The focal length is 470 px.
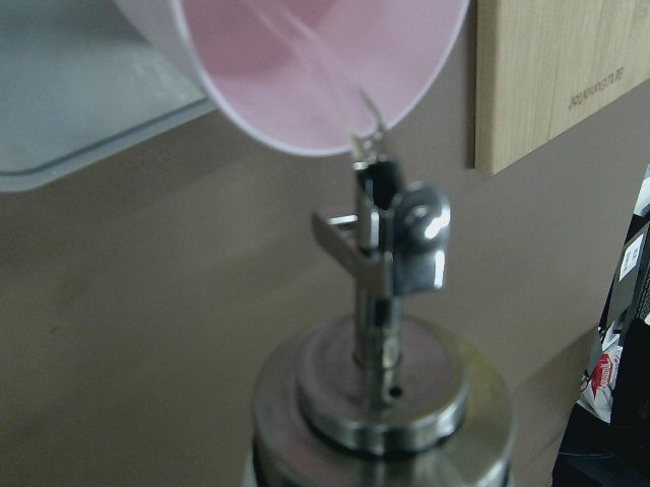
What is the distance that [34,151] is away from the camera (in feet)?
0.498

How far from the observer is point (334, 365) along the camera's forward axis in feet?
0.480

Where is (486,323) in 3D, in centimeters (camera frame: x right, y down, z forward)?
(16.8, 8.5, 49.0)

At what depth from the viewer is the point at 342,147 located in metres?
0.114

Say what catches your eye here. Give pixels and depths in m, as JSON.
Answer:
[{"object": "metal spout", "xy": [381, 233], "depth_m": 0.119}]

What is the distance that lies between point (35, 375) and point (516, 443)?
74.4 cm

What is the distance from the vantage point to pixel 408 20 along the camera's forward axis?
12.6cm

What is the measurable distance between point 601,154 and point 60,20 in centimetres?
47.8

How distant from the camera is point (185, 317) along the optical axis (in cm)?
26.5

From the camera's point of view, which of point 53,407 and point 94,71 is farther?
point 53,407

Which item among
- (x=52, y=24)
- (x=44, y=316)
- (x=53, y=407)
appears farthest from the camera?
(x=53, y=407)

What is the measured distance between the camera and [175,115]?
0.173m

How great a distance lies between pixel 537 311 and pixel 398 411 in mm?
486

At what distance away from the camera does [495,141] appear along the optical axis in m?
0.326

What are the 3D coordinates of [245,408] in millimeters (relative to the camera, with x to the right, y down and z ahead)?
(-57, 117, 331)

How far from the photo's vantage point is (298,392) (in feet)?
0.470

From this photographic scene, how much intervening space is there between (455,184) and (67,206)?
257mm

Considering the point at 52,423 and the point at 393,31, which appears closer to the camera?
the point at 393,31
